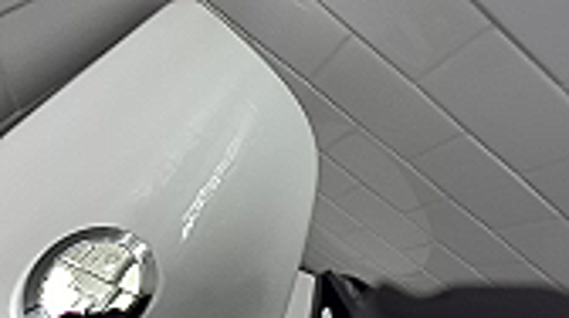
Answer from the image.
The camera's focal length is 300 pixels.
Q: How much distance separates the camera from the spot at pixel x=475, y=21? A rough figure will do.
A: Maybe 25 centimetres.
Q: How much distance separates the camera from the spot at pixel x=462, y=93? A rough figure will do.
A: Maybe 29 centimetres.
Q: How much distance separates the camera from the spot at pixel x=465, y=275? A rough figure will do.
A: Maybe 48 centimetres.
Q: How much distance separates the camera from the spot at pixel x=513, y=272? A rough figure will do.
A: Maybe 43 centimetres.
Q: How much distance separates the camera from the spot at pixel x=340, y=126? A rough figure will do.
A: Maybe 37 centimetres.
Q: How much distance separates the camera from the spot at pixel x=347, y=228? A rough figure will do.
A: Maybe 53 centimetres.
